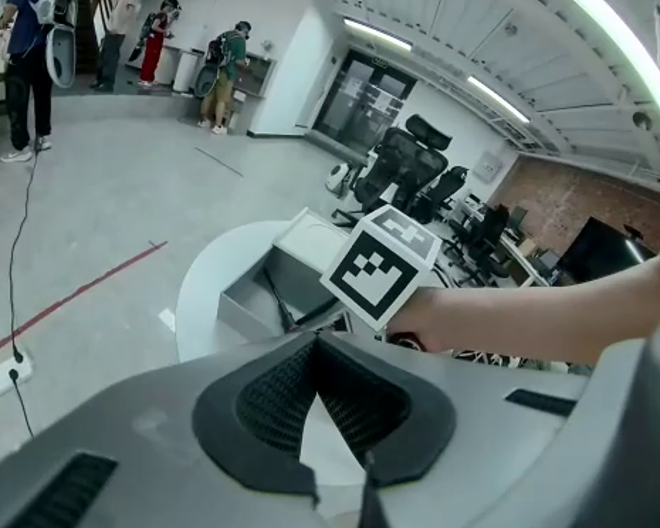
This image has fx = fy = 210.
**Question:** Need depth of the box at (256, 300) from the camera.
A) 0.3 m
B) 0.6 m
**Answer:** A

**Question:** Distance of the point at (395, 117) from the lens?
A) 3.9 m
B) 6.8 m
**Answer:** A

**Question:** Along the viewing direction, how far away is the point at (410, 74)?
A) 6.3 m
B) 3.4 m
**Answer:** B

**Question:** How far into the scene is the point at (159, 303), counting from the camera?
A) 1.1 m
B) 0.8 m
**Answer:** B

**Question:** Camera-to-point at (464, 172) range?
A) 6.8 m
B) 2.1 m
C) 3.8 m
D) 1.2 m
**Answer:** B

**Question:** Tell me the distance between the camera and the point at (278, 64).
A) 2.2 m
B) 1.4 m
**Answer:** A

